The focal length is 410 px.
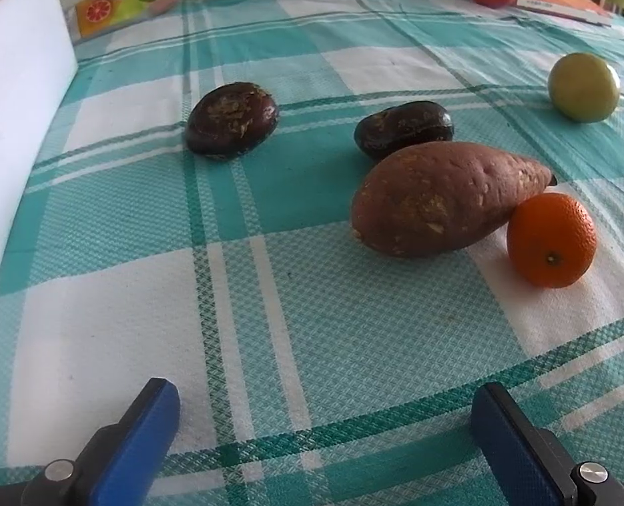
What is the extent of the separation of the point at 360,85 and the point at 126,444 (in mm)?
228

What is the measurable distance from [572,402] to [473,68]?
0.814ft

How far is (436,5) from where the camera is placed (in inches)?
15.17

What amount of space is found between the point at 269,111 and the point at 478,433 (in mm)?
156

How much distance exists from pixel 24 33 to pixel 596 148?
36.5 centimetres

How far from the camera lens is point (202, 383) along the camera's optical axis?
0.118m

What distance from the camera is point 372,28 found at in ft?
1.032

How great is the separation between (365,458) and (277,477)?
25 mm

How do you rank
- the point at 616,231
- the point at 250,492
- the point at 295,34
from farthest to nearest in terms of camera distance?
the point at 295,34, the point at 616,231, the point at 250,492

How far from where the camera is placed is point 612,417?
0.101 metres

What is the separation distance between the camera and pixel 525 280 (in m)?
0.140

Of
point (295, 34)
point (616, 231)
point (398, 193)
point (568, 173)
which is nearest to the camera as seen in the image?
point (398, 193)

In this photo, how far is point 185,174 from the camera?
7.25 inches

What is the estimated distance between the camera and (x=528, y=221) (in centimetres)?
12.7

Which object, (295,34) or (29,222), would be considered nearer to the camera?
(29,222)

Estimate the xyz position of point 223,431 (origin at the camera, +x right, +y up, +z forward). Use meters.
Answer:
(-0.025, -0.051, 0.108)

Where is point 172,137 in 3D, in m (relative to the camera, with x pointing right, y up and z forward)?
(-0.075, 0.063, 0.206)

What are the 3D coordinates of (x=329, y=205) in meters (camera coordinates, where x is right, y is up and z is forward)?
(0.007, 0.020, 0.167)

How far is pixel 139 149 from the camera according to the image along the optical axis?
0.201 m

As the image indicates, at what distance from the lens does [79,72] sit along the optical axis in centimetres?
29.2

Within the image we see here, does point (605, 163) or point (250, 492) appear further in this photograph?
point (605, 163)

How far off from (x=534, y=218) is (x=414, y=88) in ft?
0.473

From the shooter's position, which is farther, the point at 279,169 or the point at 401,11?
the point at 401,11
